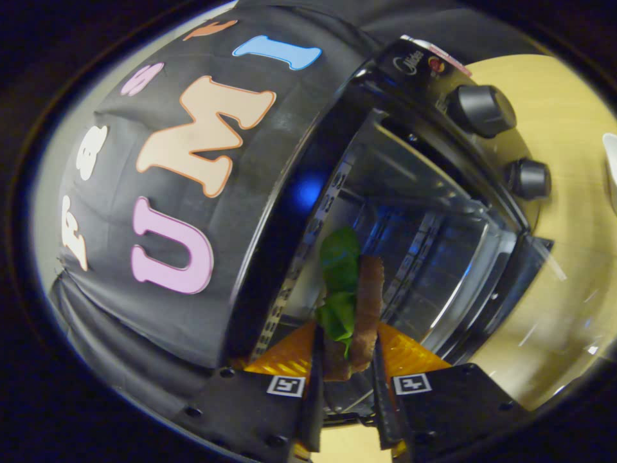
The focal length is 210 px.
The camera depth at pixel 218,211 is 52.8 cm.
The distance of pixel 183,155 from pixel 225,260 is about 35.6 cm.
Pixel 218,203 lies at roughly 52.1 cm from the camera.
From the camera's viewpoint, the closer of pixel 225,260 and pixel 232,143 is pixel 232,143.
